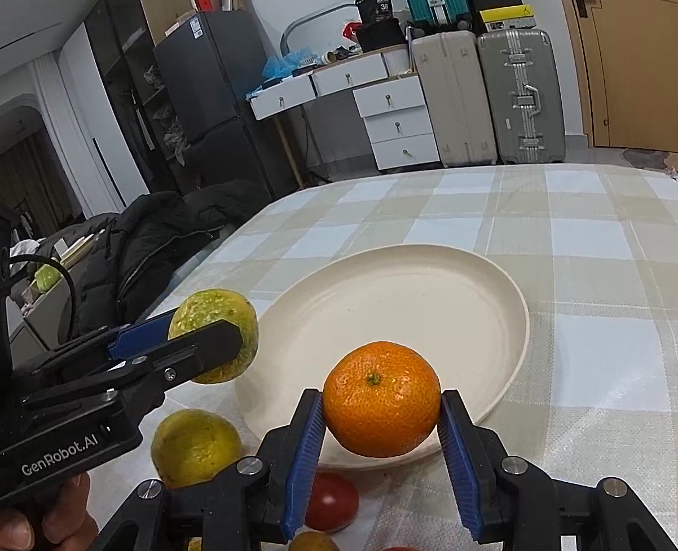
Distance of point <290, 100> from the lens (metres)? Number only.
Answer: 1.92
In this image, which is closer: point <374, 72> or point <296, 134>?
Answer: point <374, 72>
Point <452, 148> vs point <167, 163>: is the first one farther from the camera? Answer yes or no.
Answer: no
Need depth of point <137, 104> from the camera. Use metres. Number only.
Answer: 2.32
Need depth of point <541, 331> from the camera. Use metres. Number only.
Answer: 0.20
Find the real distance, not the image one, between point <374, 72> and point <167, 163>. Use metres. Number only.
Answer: 1.92
